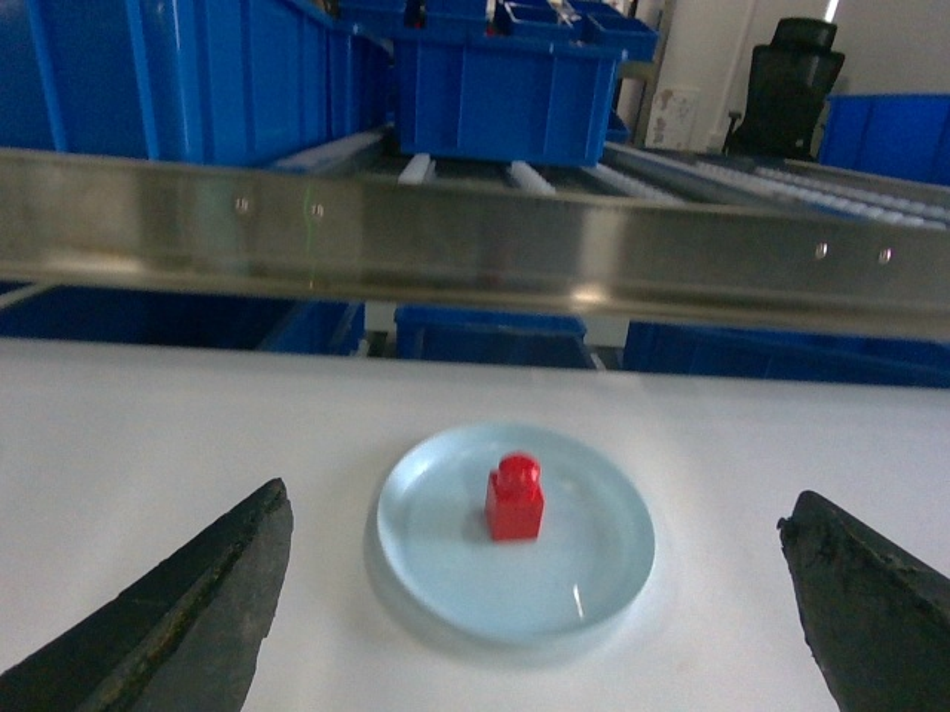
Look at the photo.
Q: check: width of the red block < 0.75 in?
A: No
